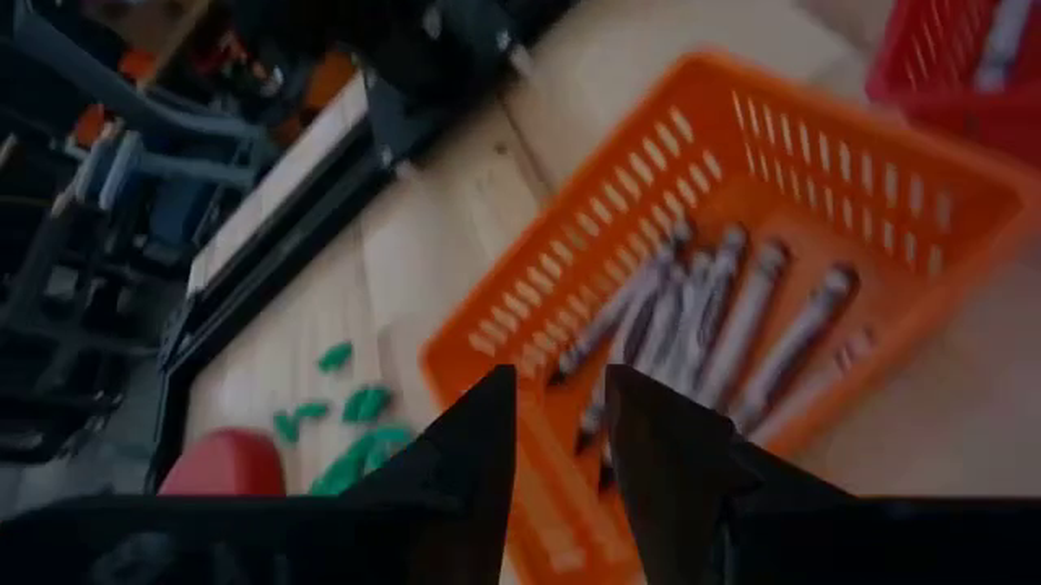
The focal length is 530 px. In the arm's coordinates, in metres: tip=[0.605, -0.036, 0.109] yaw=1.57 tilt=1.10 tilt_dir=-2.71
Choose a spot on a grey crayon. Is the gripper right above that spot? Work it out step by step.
Grey crayon: at (825, 303)
Going straight down, the gripper lands at: (736, 477)
Offset right in the picture ≈ 0.042 m
Offset up in the picture ≈ 0.047 m
Picture right, in the arm's axes = (cos(yaw), sin(yaw)) = (cos(1.57), sin(1.57)) = (0.001, 1.000)
Picture up, in the arm's axes = (-sin(yaw), cos(yaw)) = (-1.000, 0.001)
Move = offset right · picture right + offset up · picture up = 0.042 · (0.001, 1.000) + 0.047 · (-1.000, 0.001) = (-0.047, 0.042) m
New position = tip + move = (0.605, -0.036) + (-0.047, 0.042) = (0.558, 0.006) m
Distance to move = √((-0.047)² + 0.042²) = 0.063 m
Lined up (within 0.02 m)? 0.063 ≥ 0.02, so no
